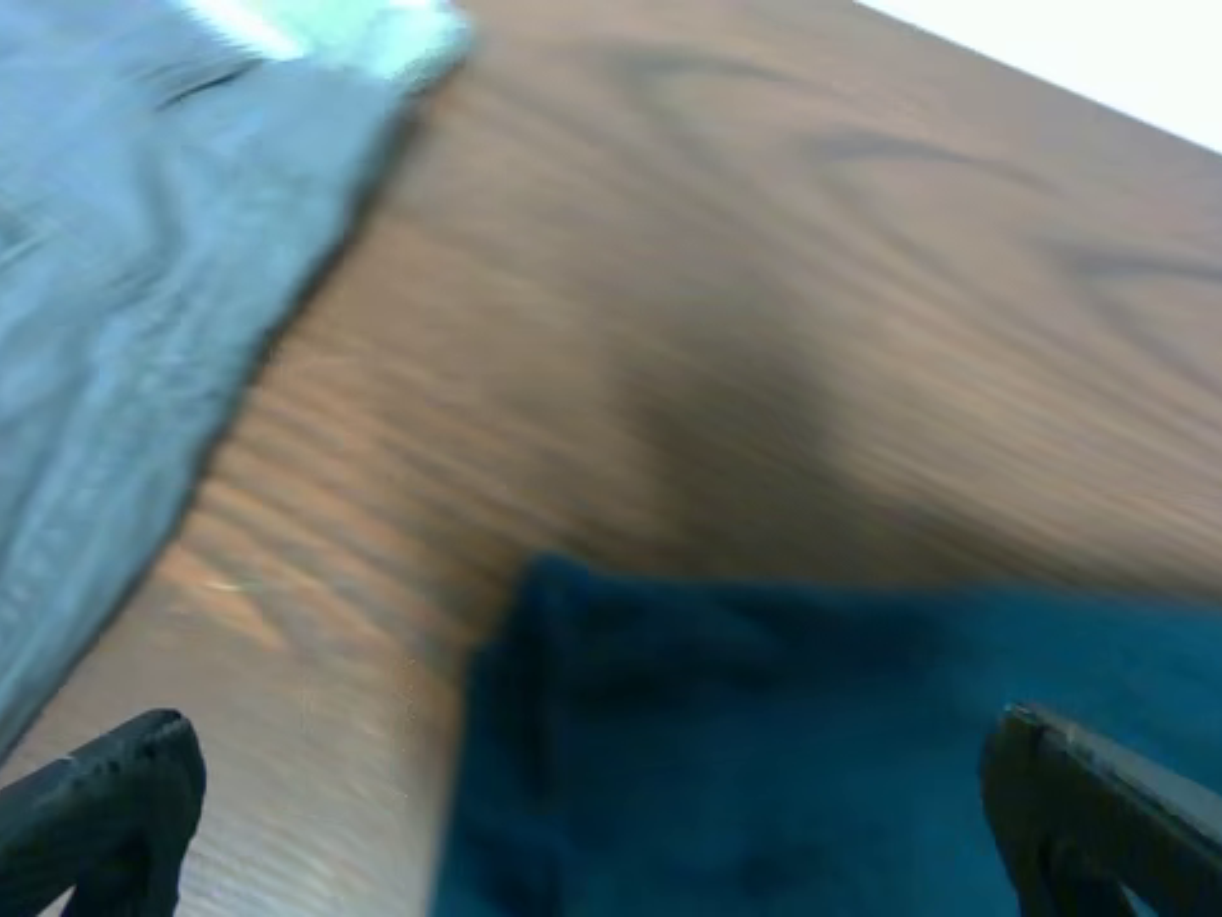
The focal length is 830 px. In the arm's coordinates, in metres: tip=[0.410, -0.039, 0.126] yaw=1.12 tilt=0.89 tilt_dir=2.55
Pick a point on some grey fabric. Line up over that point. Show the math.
Grey fabric: at (70, 182)
Spot straight below the gripper: (495, 793)
Gap right in the picture ≈ -0.123 m
Gap up in the picture ≈ 0.142 m
Picture right, in the arm's axes = (cos(yaw), sin(yaw)) = (cos(1.12), sin(1.12)) = (0.436, 0.900)
Picture up, in the arm's axes = (-sin(yaw), cos(yaw)) = (-0.900, 0.436)
Move = gap right * picture right + gap up * picture up = -0.123 * (0.436, 0.900) + 0.142 * (-0.900, 0.436) = (-0.181, -0.049) m
Target = tip + move = (0.410, -0.039) + (-0.181, -0.049) = (0.229, -0.088) m
Distance to move = sqrt((-0.181)^2 + (-0.049)^2) = 0.188 m
Lined up to begin with (within 0.02 m)? 0.188 >= 0.02, so no
